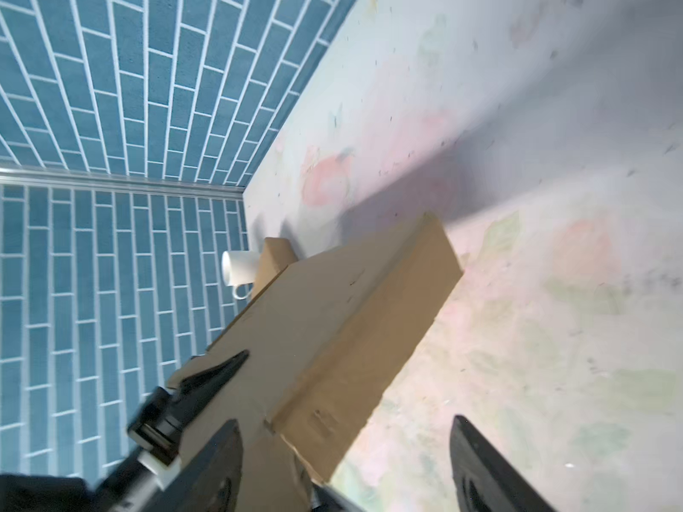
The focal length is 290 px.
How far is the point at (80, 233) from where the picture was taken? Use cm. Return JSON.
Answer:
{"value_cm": 73.1}
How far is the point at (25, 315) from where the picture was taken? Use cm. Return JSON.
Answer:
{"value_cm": 63.9}
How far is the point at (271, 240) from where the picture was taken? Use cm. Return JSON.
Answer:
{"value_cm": 62.6}
